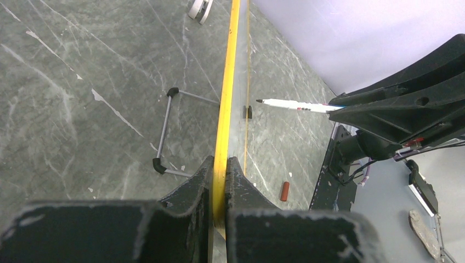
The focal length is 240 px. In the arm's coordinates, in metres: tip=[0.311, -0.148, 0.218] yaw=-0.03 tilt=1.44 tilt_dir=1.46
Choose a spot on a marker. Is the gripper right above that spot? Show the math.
Marker: pixel (289, 104)
Spot straight below the gripper: (138, 215)
Error right in the picture ≈ 0.093 m
Error up in the picture ≈ 0.096 m
Picture right, in the arm's axes = (cos(yaw), sin(yaw)) = (cos(-0.03), sin(-0.03)) = (1.000, -0.030)
Picture up, in the arm's axes = (-sin(yaw), cos(yaw)) = (0.030, 1.000)
Move = error right * picture right + error up * picture up = 0.093 * (1.000, -0.030) + 0.096 * (0.030, 1.000) = (0.096, 0.093) m
New position = tip + move = (0.311, -0.148) + (0.096, 0.093) = (0.407, -0.055) m
Distance to move = sqrt(0.096^2 + 0.093^2) = 0.134 m
Lined up (within 0.02 m)? 0.134 >= 0.02, so no
